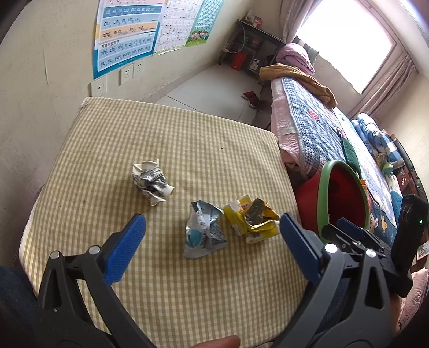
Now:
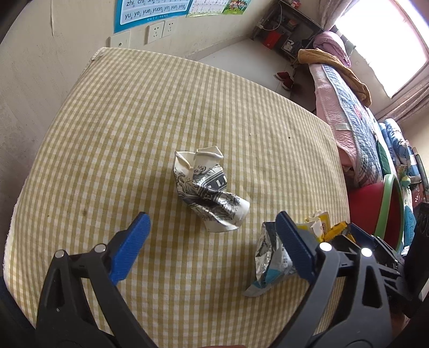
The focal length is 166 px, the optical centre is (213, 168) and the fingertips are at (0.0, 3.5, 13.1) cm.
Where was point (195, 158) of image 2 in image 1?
[142, 165]
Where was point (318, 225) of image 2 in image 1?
[234, 204]
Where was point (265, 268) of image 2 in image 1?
[189, 229]
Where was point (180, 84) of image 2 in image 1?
[139, 123]
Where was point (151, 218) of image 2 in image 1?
[122, 202]
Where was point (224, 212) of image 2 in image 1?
[159, 193]
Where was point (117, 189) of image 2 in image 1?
[103, 187]
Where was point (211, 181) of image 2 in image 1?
[155, 179]
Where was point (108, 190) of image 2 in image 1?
[98, 188]
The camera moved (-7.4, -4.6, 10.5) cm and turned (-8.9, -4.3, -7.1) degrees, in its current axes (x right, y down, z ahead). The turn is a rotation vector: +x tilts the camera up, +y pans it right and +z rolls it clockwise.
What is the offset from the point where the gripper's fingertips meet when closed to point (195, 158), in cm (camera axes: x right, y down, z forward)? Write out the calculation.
Same point in image 1: (142, 165)
Lens distortion: too large to triangulate
Estimated depth ≈ 13.9 cm
Right of the camera = (x - centre x) · depth / focal length = (195 - 213) · 13.9 / 166 = -1.5 cm
Down from the camera = (y - centre y) · depth / focal length = (158 - 168) · 13.9 / 166 = -0.8 cm
From the fingertips = (right, down, depth) - fingertips = (-1.5, -0.8, 13.9) - (0.0, 3.5, 13.1) = (-1.5, -4.3, 0.8) cm
Between the fingers? no
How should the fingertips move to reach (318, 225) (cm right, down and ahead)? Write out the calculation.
Same point in image 1: (234, 204)
Lens distortion: too large to triangulate
Estimated depth ≈ 15.7 cm
Right of the camera ≈ 12.3 cm
Down from the camera ≈ 6.8 cm
From the fingertips = (right, down, depth) - fingertips = (12.3, 6.8, 15.7) - (0.0, 3.5, 13.1) = (12.3, 3.3, 2.6) cm
Between the fingers? no
